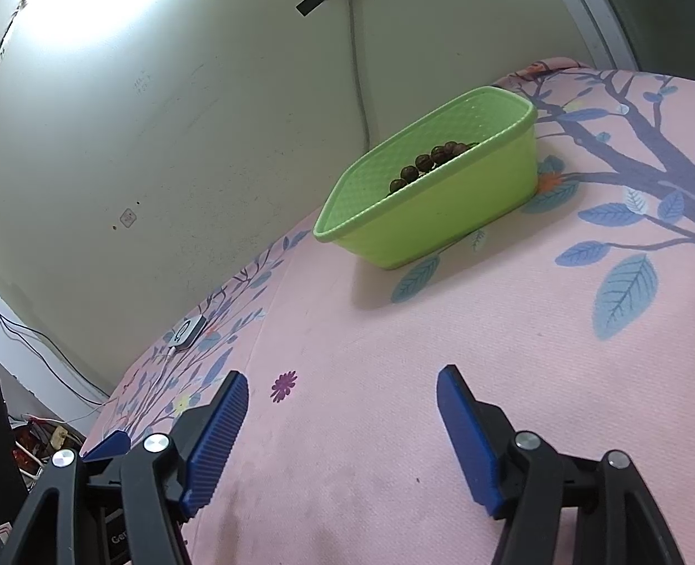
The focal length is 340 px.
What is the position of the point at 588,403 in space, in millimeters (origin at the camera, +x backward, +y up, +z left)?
(-93, -42, -85)

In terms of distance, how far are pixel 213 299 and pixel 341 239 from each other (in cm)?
41.4

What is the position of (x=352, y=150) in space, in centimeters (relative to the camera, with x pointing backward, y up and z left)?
(-44.1, 18.0, -0.7)

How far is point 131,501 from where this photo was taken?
0.166 ft

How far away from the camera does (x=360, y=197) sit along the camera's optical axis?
32.8cm

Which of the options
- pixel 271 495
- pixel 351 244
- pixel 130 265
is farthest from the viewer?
pixel 130 265

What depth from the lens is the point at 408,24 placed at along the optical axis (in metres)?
0.34

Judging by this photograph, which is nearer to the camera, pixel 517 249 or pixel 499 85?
pixel 517 249

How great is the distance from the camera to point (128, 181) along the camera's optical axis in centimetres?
45.0

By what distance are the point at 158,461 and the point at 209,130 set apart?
46.0 centimetres

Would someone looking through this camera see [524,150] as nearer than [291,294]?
Yes

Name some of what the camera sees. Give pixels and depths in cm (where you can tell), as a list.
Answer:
- beads [428, 160]
- basket [450, 204]: 19.5 cm

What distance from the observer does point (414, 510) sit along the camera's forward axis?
10.7 cm

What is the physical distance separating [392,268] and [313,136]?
275mm

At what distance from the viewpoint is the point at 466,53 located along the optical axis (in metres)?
0.36

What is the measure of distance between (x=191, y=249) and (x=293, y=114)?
0.900 feet

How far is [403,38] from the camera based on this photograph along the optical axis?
35.2cm

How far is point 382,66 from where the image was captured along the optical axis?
0.38m
